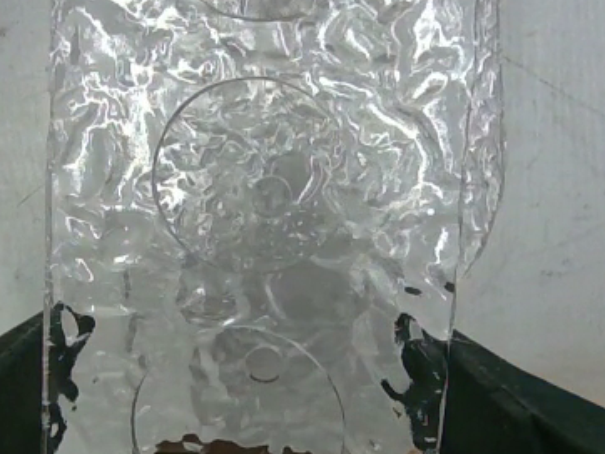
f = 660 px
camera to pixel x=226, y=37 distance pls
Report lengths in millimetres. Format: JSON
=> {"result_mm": 113}
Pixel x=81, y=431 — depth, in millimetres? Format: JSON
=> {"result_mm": 114}
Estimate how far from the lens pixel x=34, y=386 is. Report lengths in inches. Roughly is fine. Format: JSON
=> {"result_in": 5}
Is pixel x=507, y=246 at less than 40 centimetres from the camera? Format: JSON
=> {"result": true}
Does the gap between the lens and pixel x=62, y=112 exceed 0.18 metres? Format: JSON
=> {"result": false}
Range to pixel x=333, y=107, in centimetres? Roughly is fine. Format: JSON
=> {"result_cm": 11}
